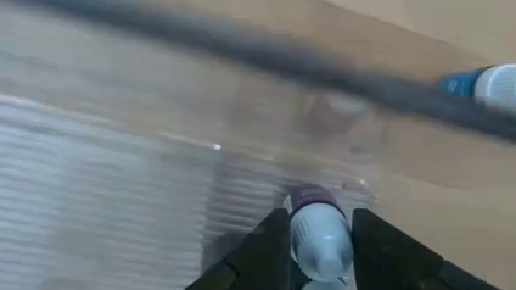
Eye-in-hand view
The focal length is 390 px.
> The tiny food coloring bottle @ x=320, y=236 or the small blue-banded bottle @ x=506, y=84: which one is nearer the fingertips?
tiny food coloring bottle
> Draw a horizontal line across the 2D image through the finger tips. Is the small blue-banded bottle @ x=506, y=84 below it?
no
